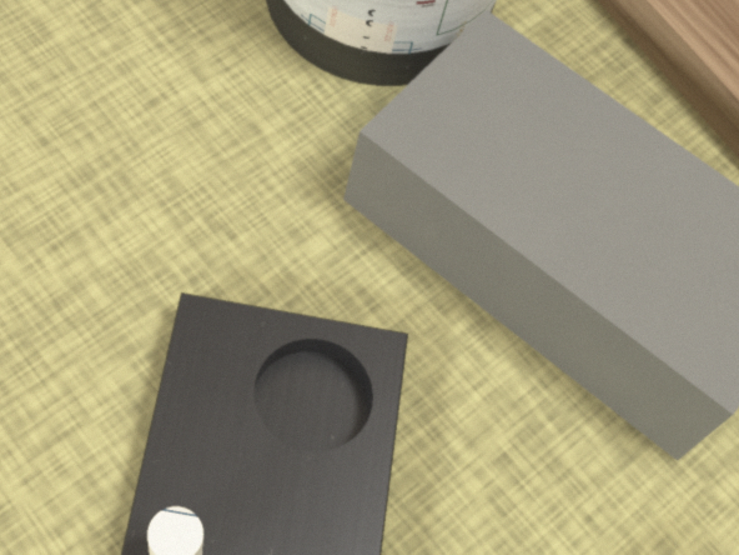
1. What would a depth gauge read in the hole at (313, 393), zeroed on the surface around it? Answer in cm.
about 0.8 centimeters
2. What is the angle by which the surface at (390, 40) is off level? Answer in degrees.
about 90°
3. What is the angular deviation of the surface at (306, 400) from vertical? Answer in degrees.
about 90°
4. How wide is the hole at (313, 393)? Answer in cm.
about 2.7 centimeters
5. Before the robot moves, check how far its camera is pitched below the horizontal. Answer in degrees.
about 62°
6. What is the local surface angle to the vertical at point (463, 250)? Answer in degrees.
about 0°
